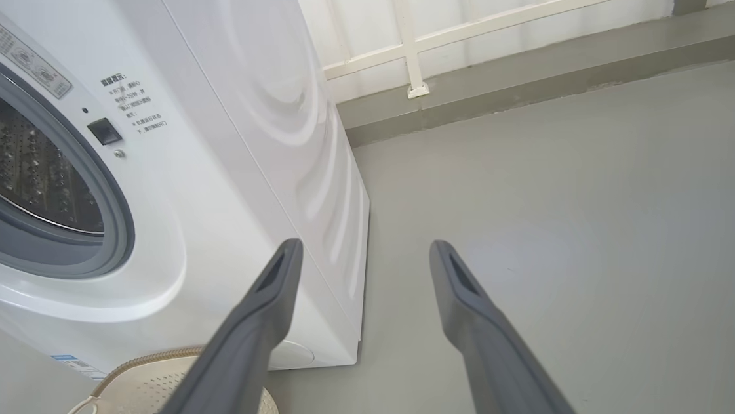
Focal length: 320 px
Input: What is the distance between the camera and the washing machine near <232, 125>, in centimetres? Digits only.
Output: 29.1
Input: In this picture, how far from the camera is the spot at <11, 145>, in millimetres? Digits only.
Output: 435
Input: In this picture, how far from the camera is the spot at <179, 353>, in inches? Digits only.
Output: 18.7
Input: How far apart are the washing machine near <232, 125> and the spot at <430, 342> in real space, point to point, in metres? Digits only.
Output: 0.423
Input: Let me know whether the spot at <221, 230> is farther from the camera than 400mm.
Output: No
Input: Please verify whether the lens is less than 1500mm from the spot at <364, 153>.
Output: Yes
